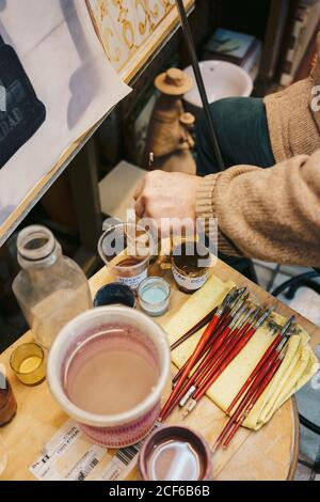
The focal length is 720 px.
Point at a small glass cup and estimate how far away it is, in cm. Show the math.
Position in the image: (127, 252)
Edges: (120, 223), (134, 288)
Apparent size = √((134 − 120)² + (288 − 223)²) = 66 px
True size ≈ 9.1 cm
Distance from the camera = focal length × true size ÷ apparent size = 720 × 9.1 ÷ 66 = 99.3 cm
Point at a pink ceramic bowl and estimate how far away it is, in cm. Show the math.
Position in the image: (127, 419)
Edges: (99, 307), (122, 446)
Apparent size = √((122 − 99)² + (446 − 307)²) = 141 px
True size ≈ 14.9 cm
Distance from the camera = focal length × true size ÷ apparent size = 720 × 14.9 ÷ 141 = 76.1 cm
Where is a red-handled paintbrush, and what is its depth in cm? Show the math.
Position in the image: (196, 354)
Edges: (160, 420), (234, 287)
Apparent size = √((234 − 160)² + (420 − 287)²) = 152 px
True size ≈ 18.1 cm
Distance from the camera = focal length × true size ÷ apparent size = 720 × 18.1 ÷ 152 = 85.7 cm
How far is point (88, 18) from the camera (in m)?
0.998
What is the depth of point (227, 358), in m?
0.886
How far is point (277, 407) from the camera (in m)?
0.857
